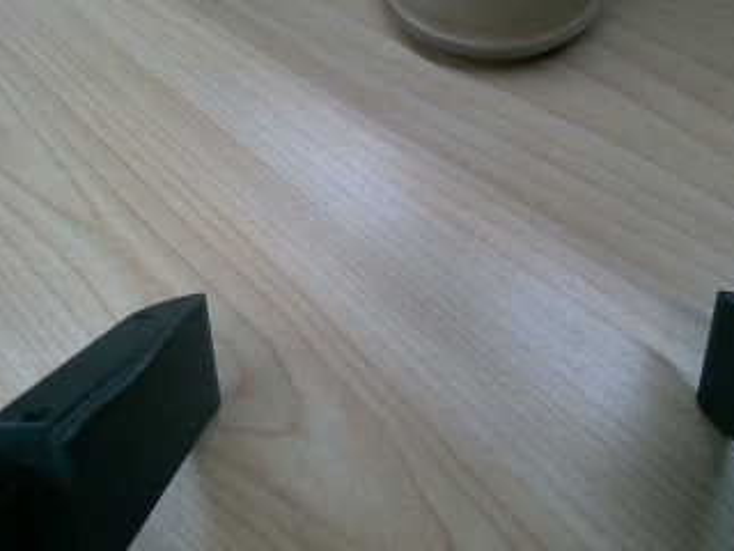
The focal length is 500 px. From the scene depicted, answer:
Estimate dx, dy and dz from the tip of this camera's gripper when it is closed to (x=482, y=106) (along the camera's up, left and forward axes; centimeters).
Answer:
(4.7, -1.0, 0.7)

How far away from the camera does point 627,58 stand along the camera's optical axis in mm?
124

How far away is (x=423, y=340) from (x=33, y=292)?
7.7 centimetres

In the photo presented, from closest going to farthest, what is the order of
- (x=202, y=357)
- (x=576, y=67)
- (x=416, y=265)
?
(x=202, y=357) → (x=416, y=265) → (x=576, y=67)

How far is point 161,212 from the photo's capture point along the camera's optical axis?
4.32 inches

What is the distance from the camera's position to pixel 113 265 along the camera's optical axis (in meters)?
0.104

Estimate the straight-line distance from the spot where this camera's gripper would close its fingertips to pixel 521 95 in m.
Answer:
0.055

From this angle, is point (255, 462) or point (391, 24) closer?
point (255, 462)

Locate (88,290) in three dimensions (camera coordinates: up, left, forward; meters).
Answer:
(-0.003, 0.054, 0.102)

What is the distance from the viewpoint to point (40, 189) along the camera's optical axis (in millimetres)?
114

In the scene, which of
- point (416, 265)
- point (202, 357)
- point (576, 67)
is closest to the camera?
point (202, 357)

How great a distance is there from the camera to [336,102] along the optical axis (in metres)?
0.122

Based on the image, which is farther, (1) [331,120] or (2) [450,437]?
(1) [331,120]

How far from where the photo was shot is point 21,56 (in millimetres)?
135

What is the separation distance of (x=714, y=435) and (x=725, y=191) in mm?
55

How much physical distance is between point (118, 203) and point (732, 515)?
0.425 ft

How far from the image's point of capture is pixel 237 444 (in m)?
0.086

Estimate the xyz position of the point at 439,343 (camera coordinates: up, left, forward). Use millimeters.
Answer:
(-13, -14, 92)

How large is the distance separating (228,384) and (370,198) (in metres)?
0.047

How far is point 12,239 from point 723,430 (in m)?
0.136

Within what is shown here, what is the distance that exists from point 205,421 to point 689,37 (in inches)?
5.86

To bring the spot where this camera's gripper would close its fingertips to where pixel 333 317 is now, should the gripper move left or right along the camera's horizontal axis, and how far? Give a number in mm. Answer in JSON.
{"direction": "left", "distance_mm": 25}

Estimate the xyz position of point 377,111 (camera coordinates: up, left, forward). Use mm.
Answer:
(39, -3, 120)

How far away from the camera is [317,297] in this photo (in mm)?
98

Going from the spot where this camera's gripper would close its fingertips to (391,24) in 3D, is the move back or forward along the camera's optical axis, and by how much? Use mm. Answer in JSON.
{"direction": "forward", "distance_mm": 24}

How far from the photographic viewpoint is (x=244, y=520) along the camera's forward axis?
0.264ft

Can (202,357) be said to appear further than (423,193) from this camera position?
No
